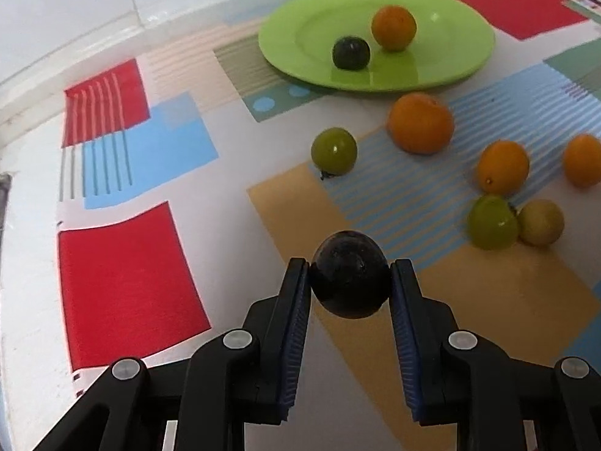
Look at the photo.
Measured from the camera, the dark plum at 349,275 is 10.5 cm away.
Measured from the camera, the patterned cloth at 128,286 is 17.5 cm away.
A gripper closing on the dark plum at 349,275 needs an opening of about 2.4 cm.
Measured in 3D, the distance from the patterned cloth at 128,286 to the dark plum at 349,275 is 14.5 cm.
